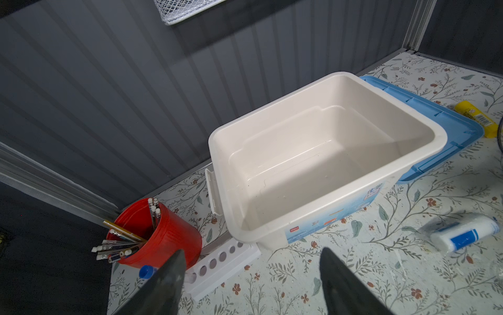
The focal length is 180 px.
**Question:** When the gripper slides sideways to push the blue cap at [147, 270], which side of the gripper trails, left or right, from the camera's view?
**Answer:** right

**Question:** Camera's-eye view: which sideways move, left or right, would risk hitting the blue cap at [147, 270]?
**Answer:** left

